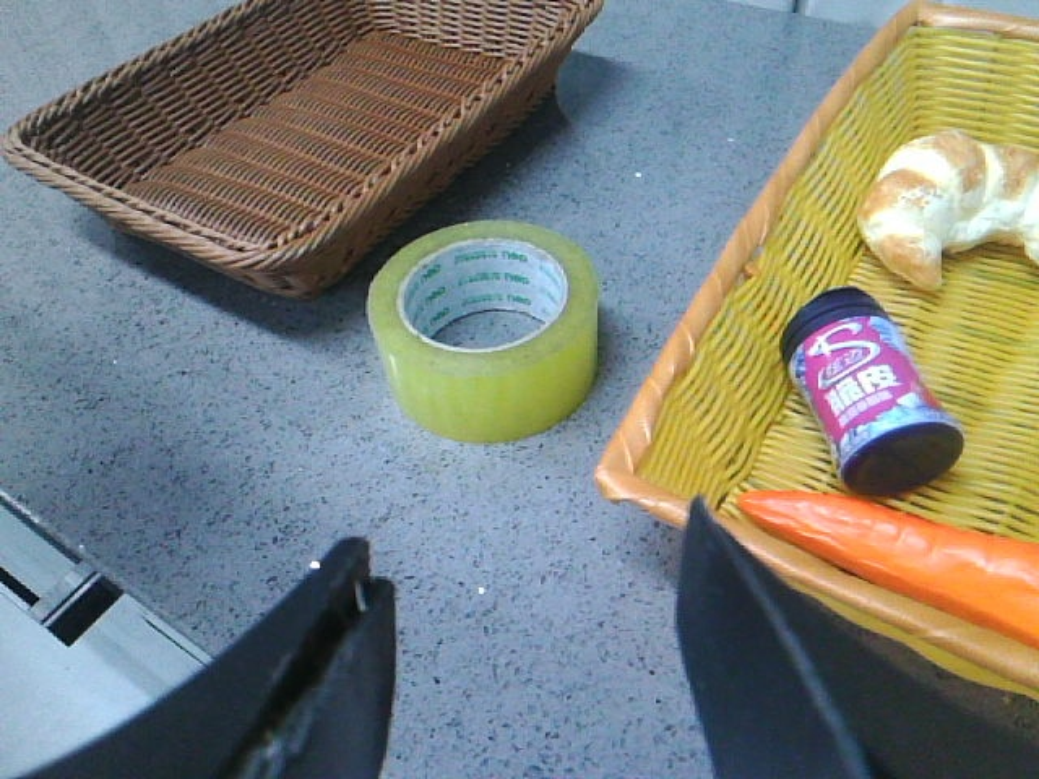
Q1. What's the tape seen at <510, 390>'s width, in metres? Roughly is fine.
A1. 0.10 metres

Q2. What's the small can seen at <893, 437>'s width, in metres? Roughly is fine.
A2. 0.04 metres

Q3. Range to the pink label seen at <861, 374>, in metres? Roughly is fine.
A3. 0.32 metres

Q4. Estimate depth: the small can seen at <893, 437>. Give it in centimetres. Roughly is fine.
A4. 30 centimetres

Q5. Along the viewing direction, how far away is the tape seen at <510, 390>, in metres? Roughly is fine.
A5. 0.36 metres

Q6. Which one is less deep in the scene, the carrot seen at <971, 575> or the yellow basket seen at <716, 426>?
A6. The carrot

